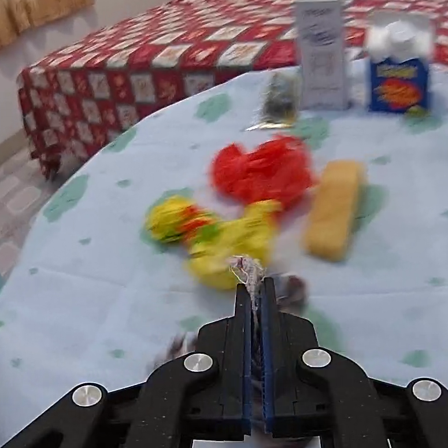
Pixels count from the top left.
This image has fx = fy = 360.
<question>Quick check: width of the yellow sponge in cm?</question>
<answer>3.0 centimeters</answer>
